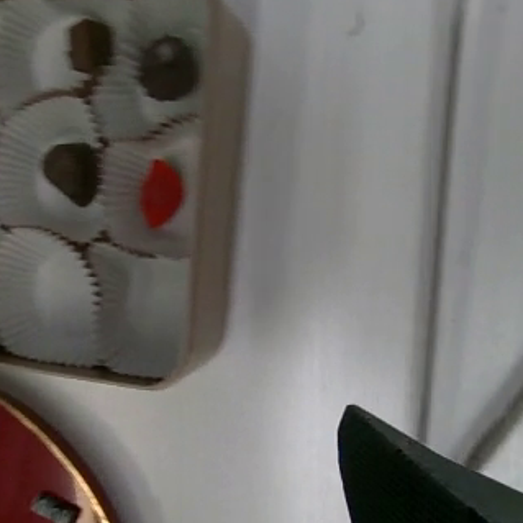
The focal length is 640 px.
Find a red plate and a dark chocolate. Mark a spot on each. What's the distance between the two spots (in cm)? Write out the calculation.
Red plate: pixel (28, 461), depth ≈ 38.5 cm
Dark chocolate: pixel (90, 36), depth ≈ 31.4 cm
Gap across the image ≈ 22.7 cm
Depth gap = 38.5 - 31.4 = 7.1 cm
Straight-line distance = √(gap across the image² + depth gap²) = √(22.7² + 7.1²) = 23.8 cm
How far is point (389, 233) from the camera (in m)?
0.302
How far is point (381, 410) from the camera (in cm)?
31.4
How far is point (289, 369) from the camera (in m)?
0.327
